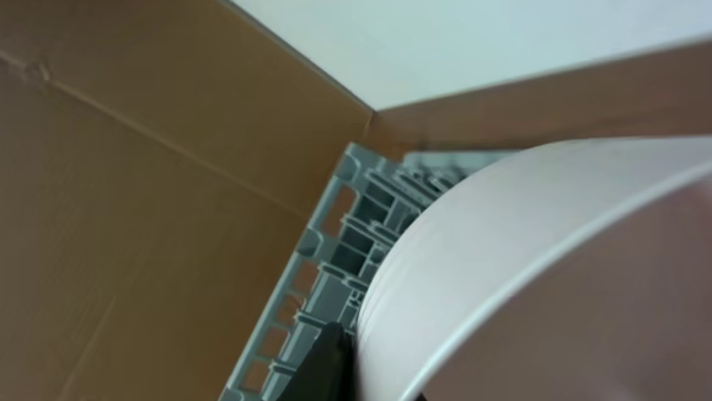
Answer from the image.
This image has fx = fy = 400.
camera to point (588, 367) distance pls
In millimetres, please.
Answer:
126 mm.
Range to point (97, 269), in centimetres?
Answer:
51.2 cm.
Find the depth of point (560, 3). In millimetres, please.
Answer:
331 mm.
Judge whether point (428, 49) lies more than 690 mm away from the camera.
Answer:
No.
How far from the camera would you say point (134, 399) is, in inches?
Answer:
21.4 in.
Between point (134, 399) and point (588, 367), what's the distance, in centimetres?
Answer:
60.7 cm.
